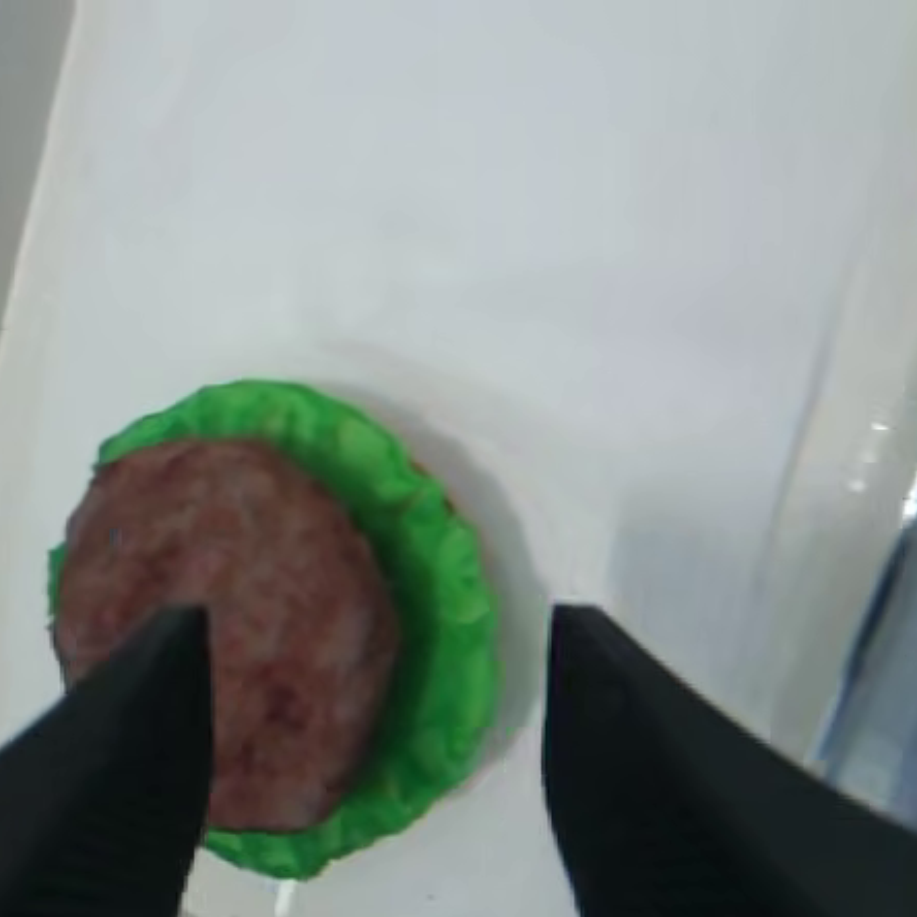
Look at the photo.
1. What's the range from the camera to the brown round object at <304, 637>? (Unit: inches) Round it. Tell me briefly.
About 8 in from the camera.
